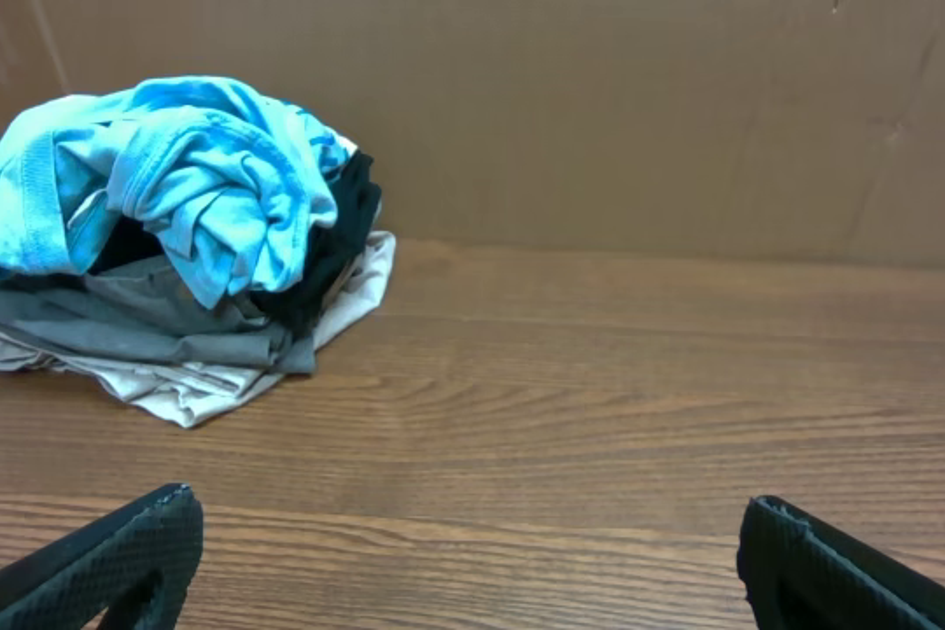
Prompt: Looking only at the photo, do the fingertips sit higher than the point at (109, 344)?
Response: No.

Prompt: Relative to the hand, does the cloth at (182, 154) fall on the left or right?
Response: Easy: left.

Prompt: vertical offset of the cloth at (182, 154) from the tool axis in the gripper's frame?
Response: Should be 1.3 cm up.

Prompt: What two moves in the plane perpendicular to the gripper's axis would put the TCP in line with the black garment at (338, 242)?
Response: Move the gripper 9.7 cm left and 6.0 cm down.

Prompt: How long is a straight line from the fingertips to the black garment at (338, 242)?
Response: 33.9 cm from the fingertips.

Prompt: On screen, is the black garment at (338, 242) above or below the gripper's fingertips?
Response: In the picture, the black garment at (338, 242) is above the gripper's fingertips.

